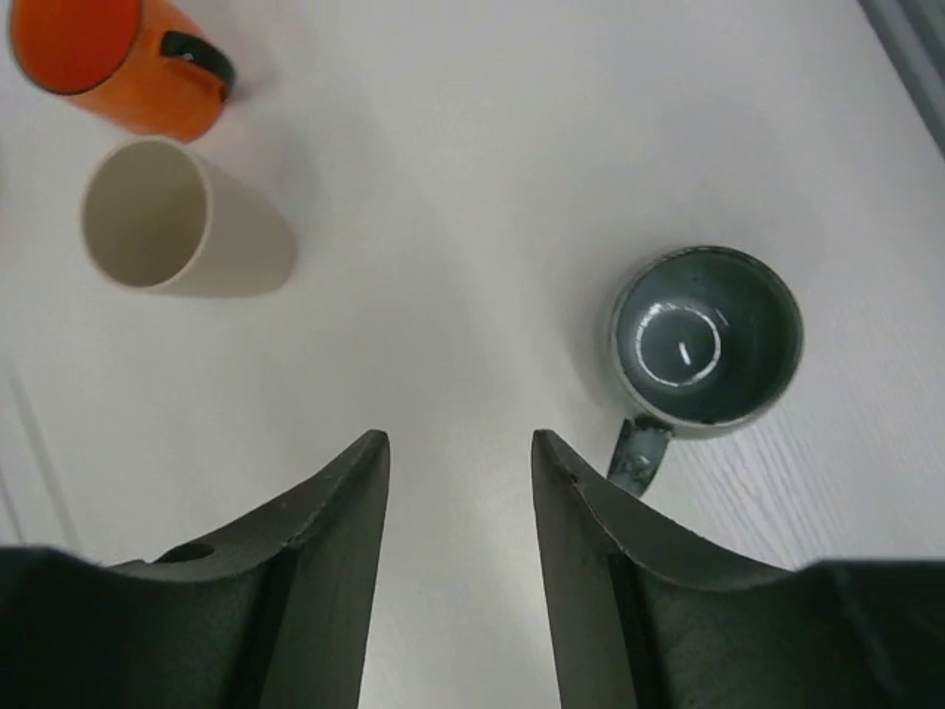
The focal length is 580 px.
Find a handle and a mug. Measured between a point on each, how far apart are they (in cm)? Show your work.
Handle: at (179, 45), depth ~ 31.7 cm
Mug: at (706, 325), depth ~ 32.1 cm
Difference in the image plane ~ 33.1 cm
Depth difference = 32.1 - 31.7 = 0.4 cm
Total distance = sqrt(difference in the image plane**2 + depth difference**2) = sqrt(33.1**2 + 0.4**2) = 33.1 cm
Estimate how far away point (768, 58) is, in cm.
32.3
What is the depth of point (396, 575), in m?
0.361
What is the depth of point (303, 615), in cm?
7.0
